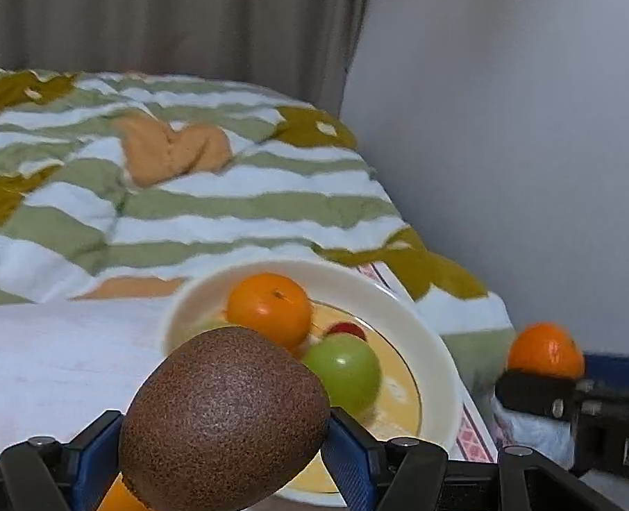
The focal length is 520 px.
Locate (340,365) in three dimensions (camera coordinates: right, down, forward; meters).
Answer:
(0.016, 0.063, 0.296)

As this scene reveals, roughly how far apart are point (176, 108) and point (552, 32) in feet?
2.52

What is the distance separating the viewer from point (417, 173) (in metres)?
1.13

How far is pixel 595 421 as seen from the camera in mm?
137

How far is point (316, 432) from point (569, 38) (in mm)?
832

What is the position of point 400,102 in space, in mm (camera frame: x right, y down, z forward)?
(208, -356, 1169)

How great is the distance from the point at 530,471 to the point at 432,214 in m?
1.03

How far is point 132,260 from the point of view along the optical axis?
2.202 feet

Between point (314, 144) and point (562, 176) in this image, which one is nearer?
point (562, 176)

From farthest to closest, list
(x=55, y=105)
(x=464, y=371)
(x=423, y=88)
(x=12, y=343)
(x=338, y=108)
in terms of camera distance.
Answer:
(x=338, y=108)
(x=423, y=88)
(x=55, y=105)
(x=464, y=371)
(x=12, y=343)

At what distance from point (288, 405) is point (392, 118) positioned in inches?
45.33

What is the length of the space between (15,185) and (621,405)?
0.80 m

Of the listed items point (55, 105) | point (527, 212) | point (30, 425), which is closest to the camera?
point (30, 425)

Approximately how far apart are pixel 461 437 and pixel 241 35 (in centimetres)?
131.9

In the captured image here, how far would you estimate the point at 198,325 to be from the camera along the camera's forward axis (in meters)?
0.34

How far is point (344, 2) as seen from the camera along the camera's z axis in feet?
4.14

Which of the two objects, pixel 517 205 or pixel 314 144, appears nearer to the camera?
pixel 517 205

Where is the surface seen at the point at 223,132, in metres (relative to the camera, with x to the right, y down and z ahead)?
(-0.162, -0.229, 0.937)

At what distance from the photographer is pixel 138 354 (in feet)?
1.05

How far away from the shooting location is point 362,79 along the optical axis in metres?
1.32

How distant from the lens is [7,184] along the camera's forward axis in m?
0.70

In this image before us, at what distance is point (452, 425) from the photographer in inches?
11.98

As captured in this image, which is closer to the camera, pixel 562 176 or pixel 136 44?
pixel 562 176
